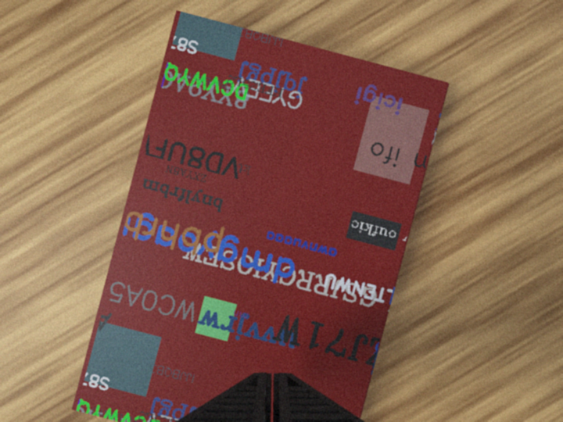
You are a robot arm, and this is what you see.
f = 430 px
Is my end effector aligned on the book @ (x=259, y=223) inside 2 inches? Answer yes or no. no
Does pixel (x=307, y=183) lie closer than 6 inches to the tips of the claw? Answer yes or no. yes
Please find the distance between pixel (x=7, y=260) and the gripper's fingertips. I'd put it at 5.9 inches.
Would the hand remain short of the book @ (x=259, y=223) following a 0.8 inches forward move along its axis? Answer yes or no. yes
Is moving up or moving down in the wrist cam view what aims the gripper at pixel (x=356, y=78)? Go up.
Please say if pixel (x=356, y=78) is on the left or right of the tool. Right, no doubt.
